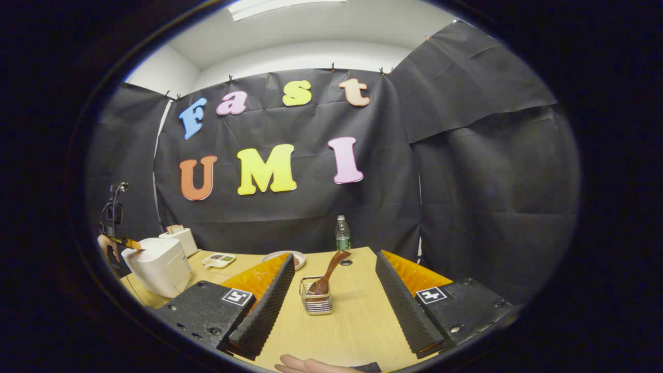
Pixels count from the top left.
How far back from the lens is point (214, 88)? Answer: 746 mm
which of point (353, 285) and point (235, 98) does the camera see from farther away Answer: point (235, 98)
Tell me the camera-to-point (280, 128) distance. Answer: 917 mm
